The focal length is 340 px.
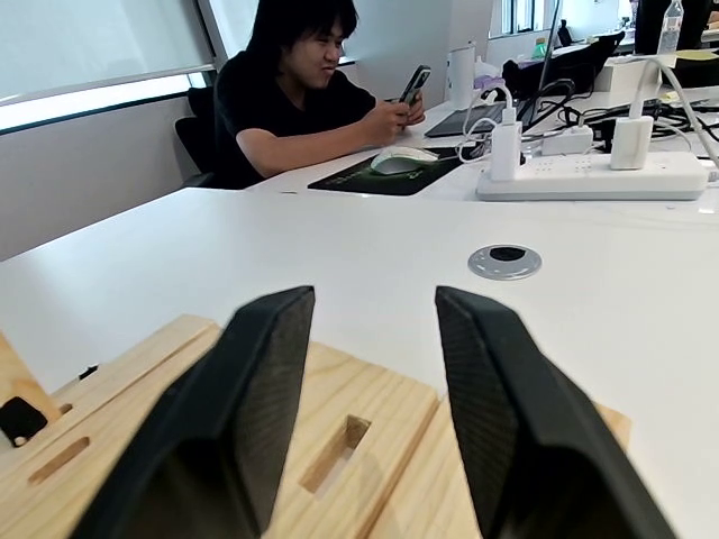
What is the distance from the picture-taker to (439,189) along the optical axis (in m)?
0.51

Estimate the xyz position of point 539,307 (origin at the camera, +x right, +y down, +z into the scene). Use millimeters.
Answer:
(121, 15, 238)

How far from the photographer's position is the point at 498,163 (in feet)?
1.32

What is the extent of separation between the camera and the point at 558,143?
0.53 metres

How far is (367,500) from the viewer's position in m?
0.13

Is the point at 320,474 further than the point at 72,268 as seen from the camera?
No

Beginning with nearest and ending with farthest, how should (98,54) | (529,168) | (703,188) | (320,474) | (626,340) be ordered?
1. (320,474)
2. (626,340)
3. (703,188)
4. (529,168)
5. (98,54)

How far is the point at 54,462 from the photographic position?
0.564ft

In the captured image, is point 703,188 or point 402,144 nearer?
point 703,188

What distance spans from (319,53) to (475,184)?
25.46 inches

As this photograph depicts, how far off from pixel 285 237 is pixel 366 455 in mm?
340

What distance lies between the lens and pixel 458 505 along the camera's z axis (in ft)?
0.40

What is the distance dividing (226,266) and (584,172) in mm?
417

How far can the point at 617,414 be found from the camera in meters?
0.14

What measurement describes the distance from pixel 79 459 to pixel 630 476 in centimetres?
22.7

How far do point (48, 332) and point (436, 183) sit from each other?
20.04 inches

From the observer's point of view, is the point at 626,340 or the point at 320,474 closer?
the point at 320,474

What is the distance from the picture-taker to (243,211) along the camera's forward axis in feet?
1.87

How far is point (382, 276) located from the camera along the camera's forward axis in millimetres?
311

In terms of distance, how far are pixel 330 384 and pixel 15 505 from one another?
0.15m

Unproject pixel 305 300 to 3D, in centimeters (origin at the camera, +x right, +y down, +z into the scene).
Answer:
(-1.6, 0.4, 9.0)

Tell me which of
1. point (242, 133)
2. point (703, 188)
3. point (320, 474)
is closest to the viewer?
point (320, 474)

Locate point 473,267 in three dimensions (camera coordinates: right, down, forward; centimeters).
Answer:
(9.2, -1.5, 29.3)
